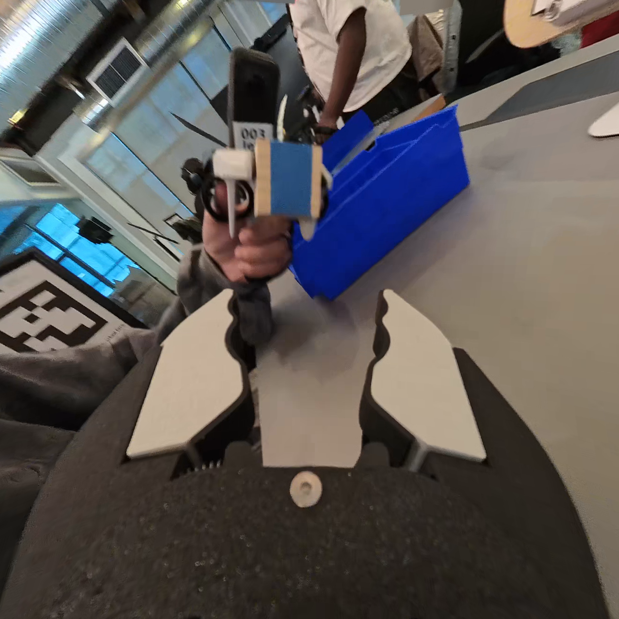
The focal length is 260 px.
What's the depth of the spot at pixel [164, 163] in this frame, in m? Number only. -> 4.42
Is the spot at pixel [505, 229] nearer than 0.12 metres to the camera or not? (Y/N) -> N
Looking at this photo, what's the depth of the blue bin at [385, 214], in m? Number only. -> 0.36
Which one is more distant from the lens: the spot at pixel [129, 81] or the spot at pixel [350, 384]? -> spot at pixel [129, 81]
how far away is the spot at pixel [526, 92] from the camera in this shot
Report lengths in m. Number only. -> 0.47
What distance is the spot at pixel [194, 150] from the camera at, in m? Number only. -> 4.37
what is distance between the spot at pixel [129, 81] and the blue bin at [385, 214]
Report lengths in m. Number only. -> 4.64
